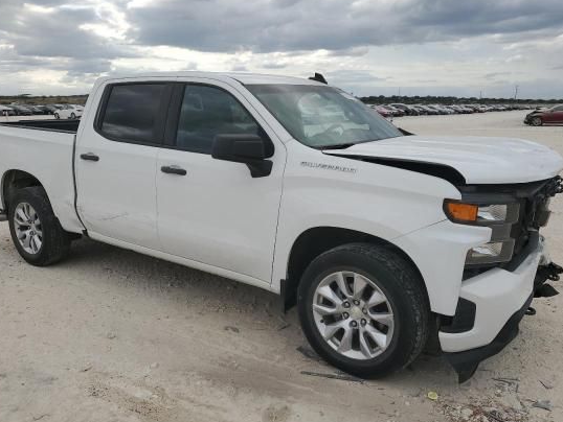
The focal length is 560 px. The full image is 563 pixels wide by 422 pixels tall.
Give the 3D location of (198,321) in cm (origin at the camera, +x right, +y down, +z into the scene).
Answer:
(-66, 87, 436)

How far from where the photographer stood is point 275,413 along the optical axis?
3.14m

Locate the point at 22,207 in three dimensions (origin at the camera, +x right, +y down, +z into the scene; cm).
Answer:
(-260, -4, 552)

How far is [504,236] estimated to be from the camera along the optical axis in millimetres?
3099

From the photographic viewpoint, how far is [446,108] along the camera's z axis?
8038 cm

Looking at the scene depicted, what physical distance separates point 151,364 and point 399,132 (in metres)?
2.79

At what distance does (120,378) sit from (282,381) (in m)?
1.01

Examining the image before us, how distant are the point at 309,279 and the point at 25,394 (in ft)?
6.02

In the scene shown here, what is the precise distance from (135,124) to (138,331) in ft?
5.50

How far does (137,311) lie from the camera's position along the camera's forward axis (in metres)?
4.51

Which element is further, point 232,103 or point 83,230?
point 83,230

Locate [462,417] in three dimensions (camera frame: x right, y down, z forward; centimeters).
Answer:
(102, 117, 314)

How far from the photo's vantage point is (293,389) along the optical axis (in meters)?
3.40

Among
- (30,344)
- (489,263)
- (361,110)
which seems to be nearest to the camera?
(489,263)

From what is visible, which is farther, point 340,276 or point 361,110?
point 361,110

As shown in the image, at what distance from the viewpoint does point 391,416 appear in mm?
3138

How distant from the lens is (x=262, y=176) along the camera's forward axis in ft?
12.1

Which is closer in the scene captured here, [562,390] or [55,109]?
[562,390]

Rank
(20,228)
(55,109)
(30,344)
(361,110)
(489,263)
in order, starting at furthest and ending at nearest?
(55,109) > (20,228) > (361,110) > (30,344) > (489,263)

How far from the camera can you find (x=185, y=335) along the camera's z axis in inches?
161

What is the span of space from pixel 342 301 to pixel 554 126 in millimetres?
35842

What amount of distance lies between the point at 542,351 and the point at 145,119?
344 centimetres

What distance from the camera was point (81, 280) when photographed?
205 inches
